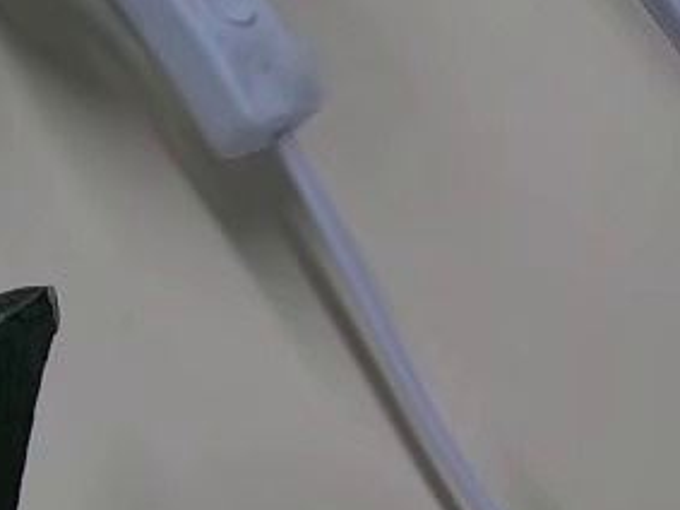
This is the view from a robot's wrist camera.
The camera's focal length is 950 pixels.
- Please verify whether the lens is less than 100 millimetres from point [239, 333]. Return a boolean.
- false
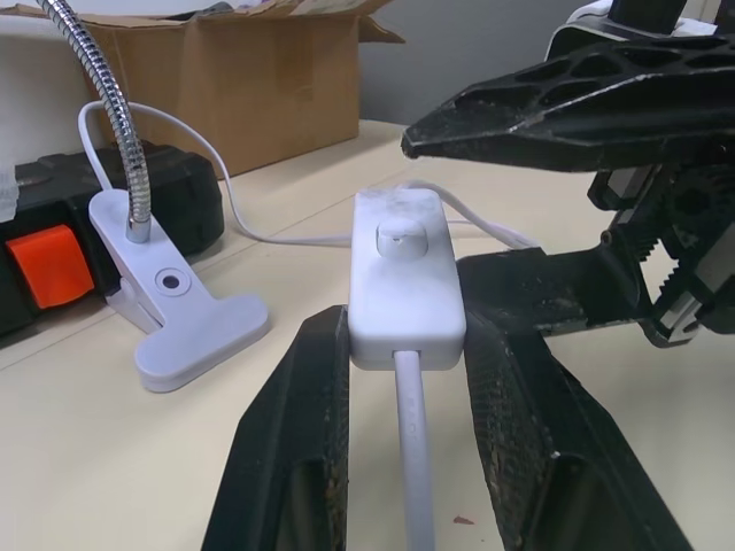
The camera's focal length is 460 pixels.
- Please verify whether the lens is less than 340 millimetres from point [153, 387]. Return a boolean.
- true
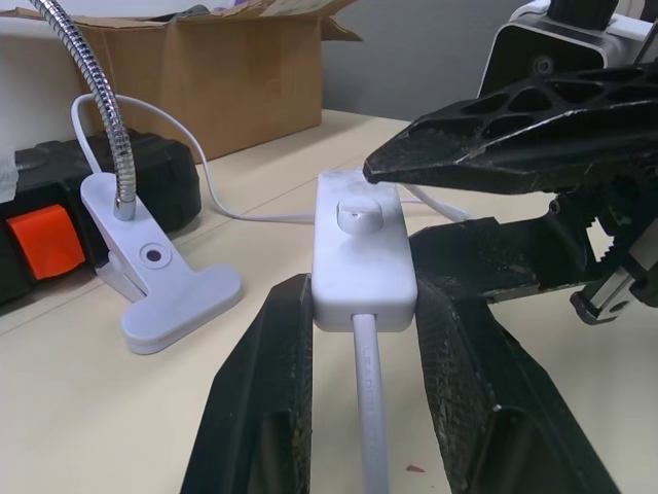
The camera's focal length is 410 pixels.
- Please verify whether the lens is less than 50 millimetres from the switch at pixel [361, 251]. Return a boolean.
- false
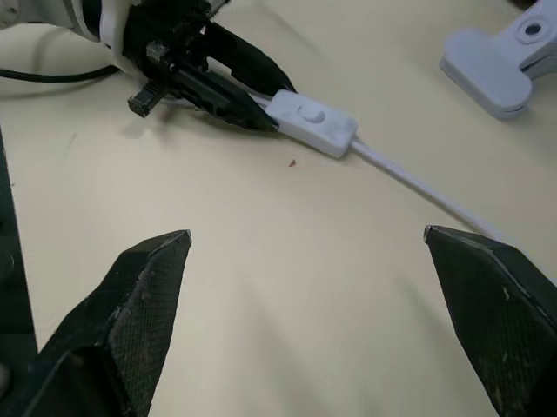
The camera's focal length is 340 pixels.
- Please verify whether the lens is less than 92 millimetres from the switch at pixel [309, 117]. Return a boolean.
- false
